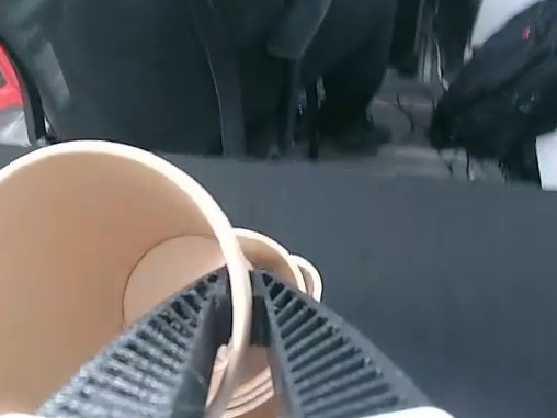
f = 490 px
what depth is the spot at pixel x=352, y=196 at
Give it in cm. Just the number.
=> 44.9
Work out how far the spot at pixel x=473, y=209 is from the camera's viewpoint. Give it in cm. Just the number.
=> 42.9
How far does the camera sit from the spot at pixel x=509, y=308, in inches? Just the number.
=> 14.6
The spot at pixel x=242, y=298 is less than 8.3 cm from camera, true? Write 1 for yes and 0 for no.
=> 0
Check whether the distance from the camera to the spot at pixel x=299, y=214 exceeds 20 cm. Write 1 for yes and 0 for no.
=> 1
